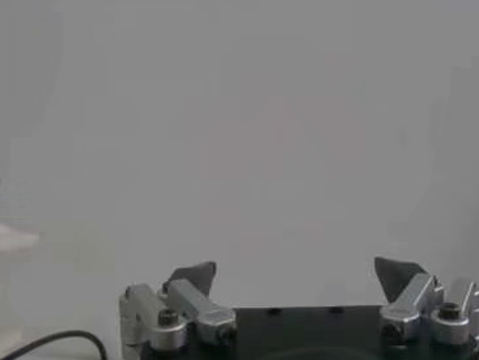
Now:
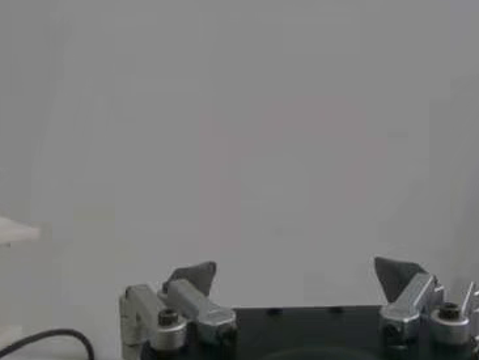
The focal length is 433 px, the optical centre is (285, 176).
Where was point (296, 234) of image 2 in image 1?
[305, 235]
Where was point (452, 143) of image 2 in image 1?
[464, 139]
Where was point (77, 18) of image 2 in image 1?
[84, 22]
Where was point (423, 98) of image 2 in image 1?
[433, 94]
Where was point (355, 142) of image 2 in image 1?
[363, 139]
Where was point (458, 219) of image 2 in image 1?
[471, 217]
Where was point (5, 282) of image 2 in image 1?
[14, 284]
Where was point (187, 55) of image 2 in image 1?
[193, 56]
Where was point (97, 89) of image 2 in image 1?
[105, 92]
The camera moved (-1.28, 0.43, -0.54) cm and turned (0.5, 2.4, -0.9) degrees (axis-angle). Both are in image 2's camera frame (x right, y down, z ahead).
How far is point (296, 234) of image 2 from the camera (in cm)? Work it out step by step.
In image 1: (305, 235)
Lens distortion: small
Without the rotation = (305, 235) rotated by (-0.5, -2.4, 0.9) degrees = (286, 239)
Parallax in x = 286 - 296 = -10 px
Pixels from centre = 286 - 285 = 1 px
Depth = (focal length × move right - pixels from centre × move ahead) / parallax = (433 × (-1.28) - 1 × (-0.54)) / (-10) = (-554.24 - (-0.54)) / (-10) = -553.7 / (-10) = 55.4 cm
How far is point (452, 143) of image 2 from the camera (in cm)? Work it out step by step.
In image 1: (464, 139)
Lens distortion: small
Without the rotation = (464, 139) rotated by (-0.5, -2.4, 0.9) degrees = (444, 146)
Parallax in x = 444 - 452 = -8 px, too small to triangulate
Depth by eye ≈ 56.6 cm
